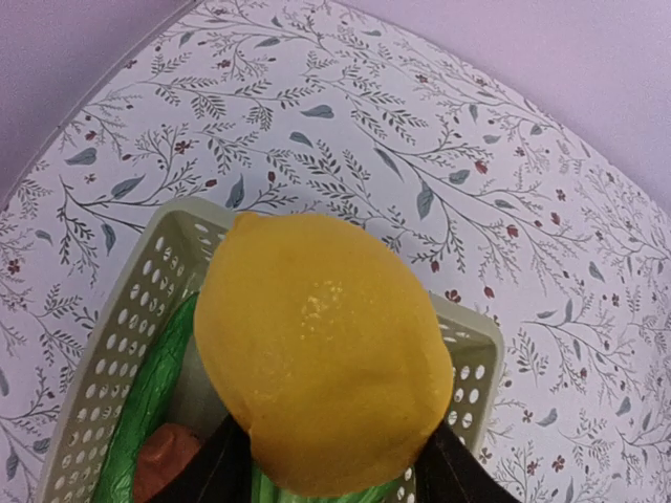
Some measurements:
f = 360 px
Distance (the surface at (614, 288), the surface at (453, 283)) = 23.6 cm.
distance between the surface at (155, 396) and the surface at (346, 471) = 16.5 cm.
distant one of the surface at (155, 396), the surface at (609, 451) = The surface at (609, 451).
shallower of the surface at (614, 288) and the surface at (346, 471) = The surface at (346, 471).
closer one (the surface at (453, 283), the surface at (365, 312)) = The surface at (365, 312).
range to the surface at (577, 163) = 39.0 cm.
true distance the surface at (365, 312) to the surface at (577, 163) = 46.5 cm.
